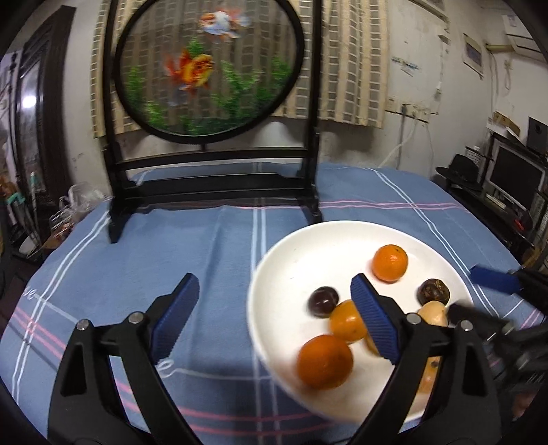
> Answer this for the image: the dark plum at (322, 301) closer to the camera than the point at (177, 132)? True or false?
true
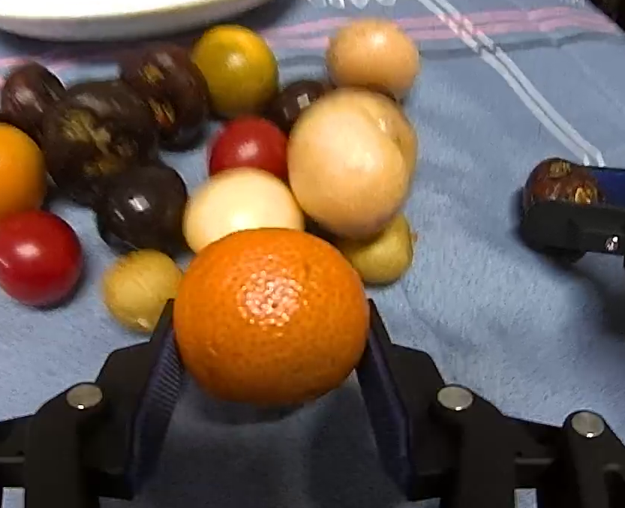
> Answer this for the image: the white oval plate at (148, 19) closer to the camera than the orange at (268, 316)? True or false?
false
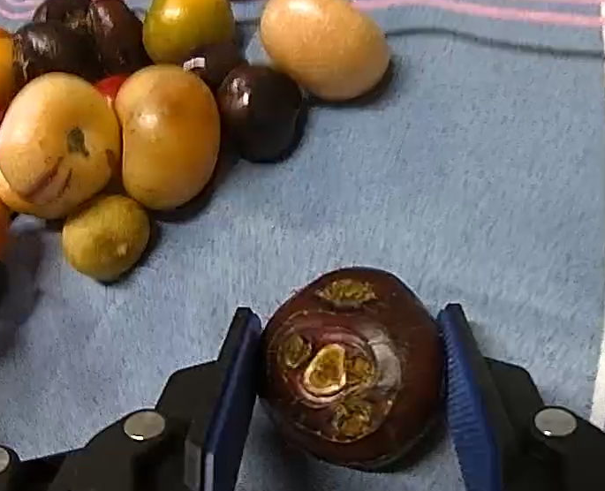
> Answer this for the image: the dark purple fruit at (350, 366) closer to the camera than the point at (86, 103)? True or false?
true
